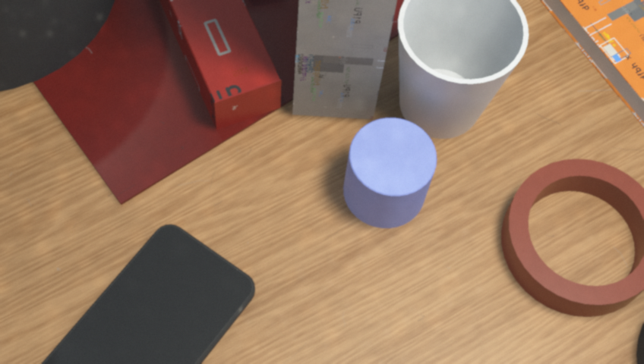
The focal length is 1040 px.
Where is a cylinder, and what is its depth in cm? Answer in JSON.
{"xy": [389, 172], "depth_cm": 64.2}
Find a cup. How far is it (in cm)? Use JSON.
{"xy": [459, 54], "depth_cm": 71.5}
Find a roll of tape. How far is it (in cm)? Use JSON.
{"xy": [538, 272], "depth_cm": 64.8}
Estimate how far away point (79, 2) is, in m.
0.682
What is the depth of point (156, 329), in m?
0.636
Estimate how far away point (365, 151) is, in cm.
64.7
